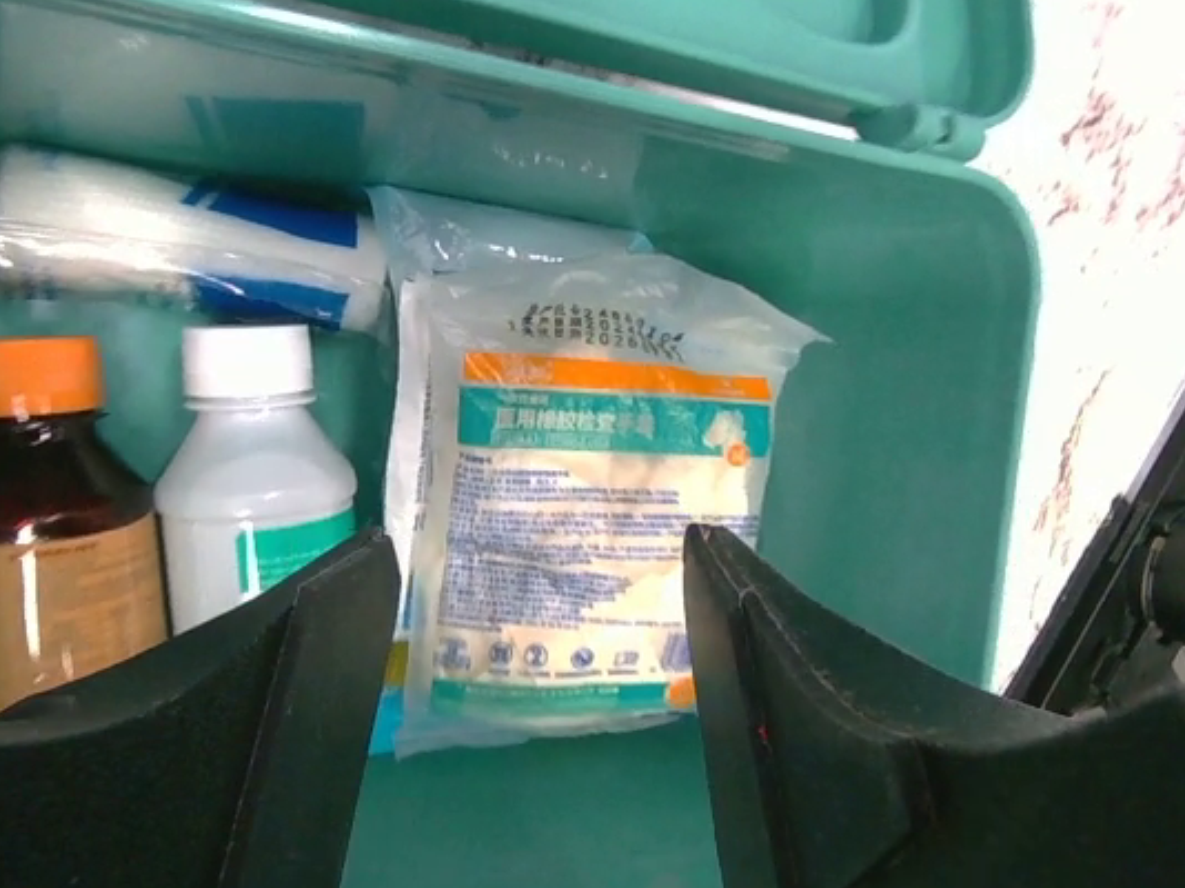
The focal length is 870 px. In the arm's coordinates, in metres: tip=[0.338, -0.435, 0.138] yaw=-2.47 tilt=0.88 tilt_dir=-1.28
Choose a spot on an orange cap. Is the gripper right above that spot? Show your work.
Orange cap: pixel (25, 378)
Spot straight below the gripper: (445, 500)
Offset right in the image ≈ -0.084 m
Offset up in the image ≈ 0.029 m
Image right, in the arm's axes = (cos(yaw), sin(yaw)) = (cos(-2.47), sin(-2.47)) = (-0.783, -0.622)
Image up, in the arm's axes = (-sin(yaw), cos(yaw)) = (0.622, -0.783)
Move = offset right × image right + offset up × image up = -0.084 × (-0.783, -0.622) + 0.029 × (0.622, -0.783) = (0.084, 0.030) m
Goal = tip + move = (0.338, -0.435) + (0.084, 0.030) = (0.422, -0.405) m
Length of the move = √(0.084² + 0.030²) = 0.089 m
Lined up (within 0.02 m)? 0.089 ≥ 0.02, so no
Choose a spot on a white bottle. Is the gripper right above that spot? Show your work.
White bottle: pixel (256, 465)
Spot straight below the gripper: (445, 500)
Offset right in the image ≈ -0.040 m
Offset up in the image ≈ 0.009 m
Image right, in the arm's axes = (cos(yaw), sin(yaw)) = (cos(-2.47), sin(-2.47)) = (-0.783, -0.622)
Image up, in the arm's axes = (-sin(yaw), cos(yaw)) = (0.622, -0.783)
Move = offset right × image right + offset up × image up = -0.040 × (-0.783, -0.622) + 0.009 × (0.622, -0.783) = (0.037, 0.018) m
Goal = tip + move = (0.338, -0.435) + (0.037, 0.018) = (0.375, -0.417) m
Length of the move = √(0.037² + 0.018²) = 0.041 m
Lined up (within 0.02 m)? 0.041 ≥ 0.02, so no
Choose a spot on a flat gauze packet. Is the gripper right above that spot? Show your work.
Flat gauze packet: pixel (584, 502)
Spot straight below the gripper: (445, 500)
Offset right in the image ≈ 0.030 m
Offset up in the image ≈ -0.001 m
Image right, in the arm's axes = (cos(yaw), sin(yaw)) = (cos(-2.47), sin(-2.47)) = (-0.783, -0.622)
Image up, in the arm's axes = (-sin(yaw), cos(yaw)) = (0.622, -0.783)
Move = offset right × image right + offset up × image up = 0.030 × (-0.783, -0.622) + (-0.001) × (0.622, -0.783) = (-0.024, -0.018) m
Goal = tip + move = (0.338, -0.435) + (-0.024, -0.018) = (0.314, -0.453) m
Length of the move = √((-0.024)² + (-0.018)²) = 0.030 m
Lined up (within 0.02 m)? 0.030 ≥ 0.02, so no
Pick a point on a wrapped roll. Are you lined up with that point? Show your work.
Wrapped roll: pixel (152, 245)
Spot straight below the gripper: (445, 500)
Offset right in the image ≈ -0.059 m
Offset up in the image ≈ 0.057 m
Image right, in the arm's axes = (cos(yaw), sin(yaw)) = (cos(-2.47), sin(-2.47)) = (-0.783, -0.622)
Image up, in the arm's axes = (-sin(yaw), cos(yaw)) = (0.622, -0.783)
Move = offset right × image right + offset up × image up = -0.059 × (-0.783, -0.622) + 0.057 × (0.622, -0.783) = (0.082, -0.008) m
Goal = tip + move = (0.338, -0.435) + (0.082, -0.008) = (0.420, -0.443) m
Length of the move = √(0.082² + (-0.008)²) = 0.082 m
Lined up (within 0.02 m)? 0.082 ≥ 0.02, so no
